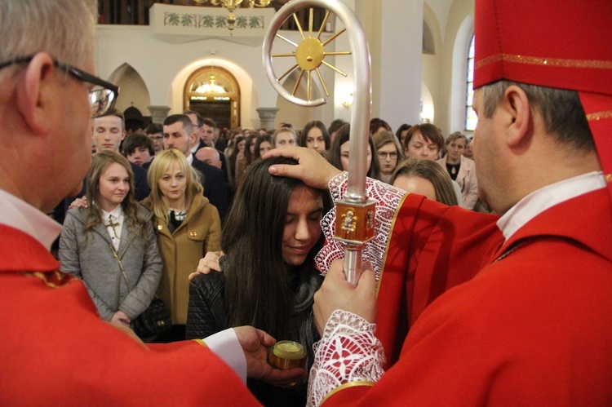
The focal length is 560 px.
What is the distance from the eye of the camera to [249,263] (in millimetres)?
1991

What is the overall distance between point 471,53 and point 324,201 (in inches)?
664

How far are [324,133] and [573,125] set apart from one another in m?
4.36

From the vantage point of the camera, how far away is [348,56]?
534 inches

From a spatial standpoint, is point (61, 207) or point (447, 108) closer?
point (61, 207)

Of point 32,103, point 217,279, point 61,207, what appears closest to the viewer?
point 32,103

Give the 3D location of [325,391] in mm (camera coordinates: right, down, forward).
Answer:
(41, 398, 1186)

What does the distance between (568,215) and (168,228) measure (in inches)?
115

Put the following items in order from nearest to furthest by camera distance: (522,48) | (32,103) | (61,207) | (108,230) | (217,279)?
(32,103) → (522,48) → (217,279) → (108,230) → (61,207)

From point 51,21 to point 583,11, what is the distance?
0.95 m

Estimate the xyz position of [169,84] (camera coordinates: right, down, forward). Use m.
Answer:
(-4.01, -3.50, 16.39)

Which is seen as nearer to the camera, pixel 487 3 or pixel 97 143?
pixel 487 3

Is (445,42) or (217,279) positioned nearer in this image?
(217,279)

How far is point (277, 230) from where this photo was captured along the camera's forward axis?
1.98 metres

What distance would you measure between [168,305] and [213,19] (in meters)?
14.2

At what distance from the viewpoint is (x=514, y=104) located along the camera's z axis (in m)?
1.11

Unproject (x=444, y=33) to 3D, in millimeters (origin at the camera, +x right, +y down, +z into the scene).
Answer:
(4376, -5396, 17672)

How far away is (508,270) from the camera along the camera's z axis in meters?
1.00

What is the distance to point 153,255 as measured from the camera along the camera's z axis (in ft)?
11.2

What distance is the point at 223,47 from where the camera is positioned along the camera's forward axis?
1677cm

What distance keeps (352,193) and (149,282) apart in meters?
2.41

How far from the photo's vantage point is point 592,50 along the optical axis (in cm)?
105

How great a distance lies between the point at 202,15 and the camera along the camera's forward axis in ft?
53.1
